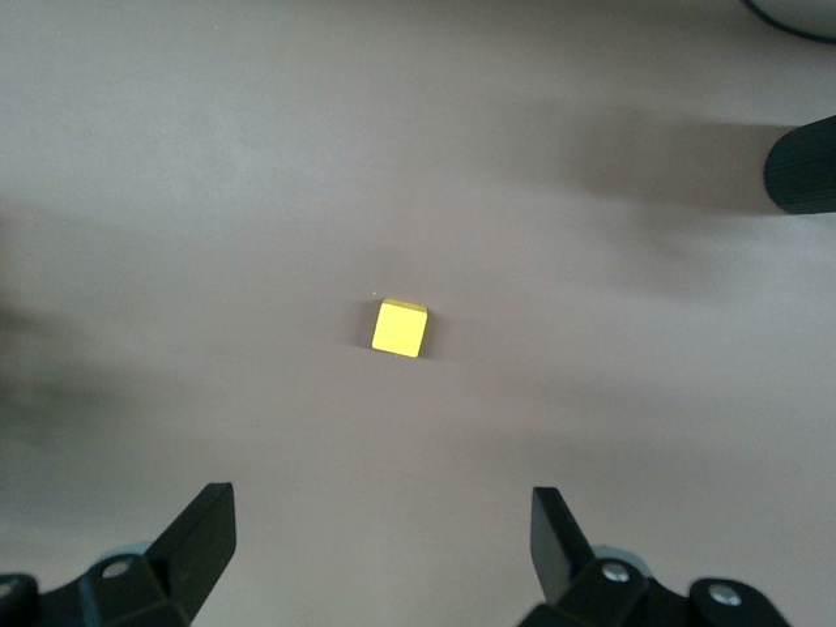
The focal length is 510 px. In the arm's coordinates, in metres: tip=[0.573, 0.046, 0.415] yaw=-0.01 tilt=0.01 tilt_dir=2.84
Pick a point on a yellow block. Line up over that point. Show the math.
Yellow block: at (401, 320)
Where the gripper would land: (412, 334)
Gap right in the image ~ -0.010 m
Gap up in the image ~ 0.014 m
Image right, in the arm's axes = (cos(yaw), sin(yaw)) = (cos(-0.01), sin(-0.01)) = (1.000, -0.010)
Image up, in the arm's axes = (-sin(yaw), cos(yaw)) = (0.010, 1.000)
Move = gap right * image right + gap up * image up = -0.010 * (1.000, -0.010) + 0.014 * (0.010, 1.000) = (-0.010, 0.014) m
New position = tip + move = (0.573, 0.046) + (-0.010, 0.014) = (0.563, 0.060) m
Distance to move = sqrt((-0.010)**2 + 0.014**2) = 0.017 m
Lined up before the move (within 0.02 m)? 0.017 < 0.02, so yes
